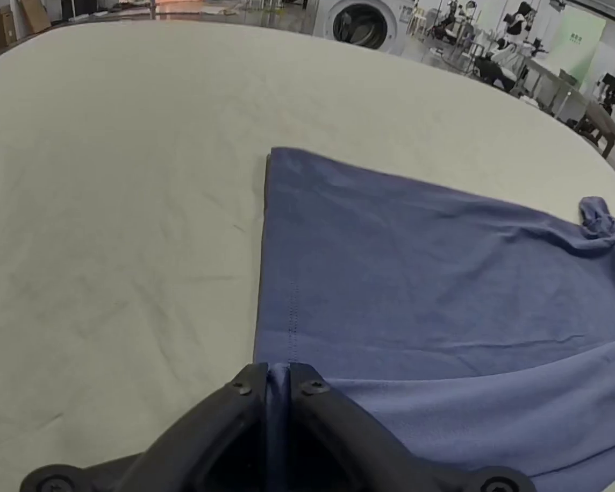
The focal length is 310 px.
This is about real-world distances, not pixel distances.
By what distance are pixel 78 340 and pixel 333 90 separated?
1.386ft

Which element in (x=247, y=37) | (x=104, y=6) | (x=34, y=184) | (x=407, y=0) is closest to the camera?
(x=34, y=184)

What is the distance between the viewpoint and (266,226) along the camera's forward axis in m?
0.199

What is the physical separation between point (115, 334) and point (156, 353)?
2.5cm

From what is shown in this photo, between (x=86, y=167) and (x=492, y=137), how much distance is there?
0.568m

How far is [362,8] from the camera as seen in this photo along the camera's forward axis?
1.484 meters

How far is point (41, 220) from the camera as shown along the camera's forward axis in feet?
0.527

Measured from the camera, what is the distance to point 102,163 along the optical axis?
21.1cm

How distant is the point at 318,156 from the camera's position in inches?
10.09

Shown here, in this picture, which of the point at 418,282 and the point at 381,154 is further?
the point at 381,154

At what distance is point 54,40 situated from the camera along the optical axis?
1.487 ft

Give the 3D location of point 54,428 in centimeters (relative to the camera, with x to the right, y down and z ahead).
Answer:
(-11.7, 9.0, 9.3)

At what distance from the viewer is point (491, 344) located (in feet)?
0.577

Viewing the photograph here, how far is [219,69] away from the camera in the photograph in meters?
0.387

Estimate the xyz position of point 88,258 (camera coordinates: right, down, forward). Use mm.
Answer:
(-134, 9, 155)

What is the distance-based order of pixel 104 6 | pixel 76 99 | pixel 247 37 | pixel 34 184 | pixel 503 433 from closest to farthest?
pixel 503 433, pixel 34 184, pixel 76 99, pixel 247 37, pixel 104 6

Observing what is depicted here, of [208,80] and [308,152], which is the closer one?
[308,152]

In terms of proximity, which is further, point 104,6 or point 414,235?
point 104,6

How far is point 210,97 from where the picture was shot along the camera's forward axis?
1.044 feet

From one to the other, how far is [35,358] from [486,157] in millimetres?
514

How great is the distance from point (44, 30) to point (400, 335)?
5.738m

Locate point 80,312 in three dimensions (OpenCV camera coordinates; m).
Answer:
(-0.123, 0.038, 0.134)

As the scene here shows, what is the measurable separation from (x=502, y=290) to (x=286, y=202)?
17.8 centimetres
